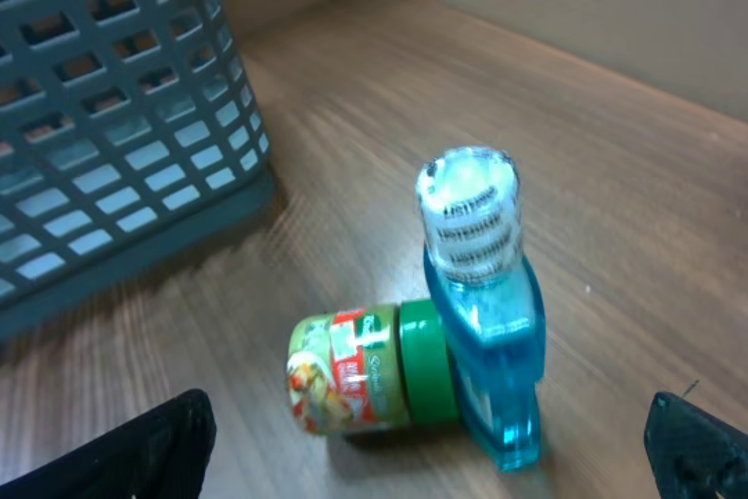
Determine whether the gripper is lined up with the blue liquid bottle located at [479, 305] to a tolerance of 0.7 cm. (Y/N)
N

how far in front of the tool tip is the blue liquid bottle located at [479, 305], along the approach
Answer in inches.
2.2 in

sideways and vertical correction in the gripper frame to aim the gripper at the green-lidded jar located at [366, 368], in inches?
1.3 in left, then 2.9 in down

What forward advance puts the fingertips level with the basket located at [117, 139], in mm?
237 mm

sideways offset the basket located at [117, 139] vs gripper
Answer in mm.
218 mm left

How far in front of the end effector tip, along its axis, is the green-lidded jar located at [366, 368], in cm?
10.5 cm

